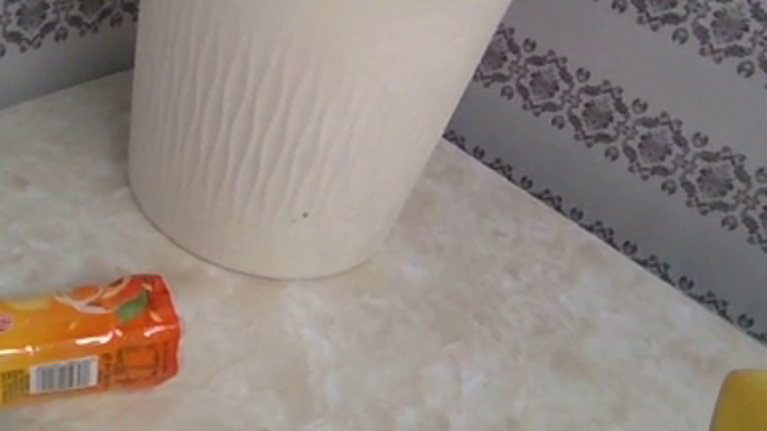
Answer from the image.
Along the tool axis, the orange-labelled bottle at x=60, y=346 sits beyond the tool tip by 24 centimetres.
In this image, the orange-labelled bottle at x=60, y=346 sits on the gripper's left.
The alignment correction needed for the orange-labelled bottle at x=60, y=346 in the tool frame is 14 centimetres left and 21 centimetres down.
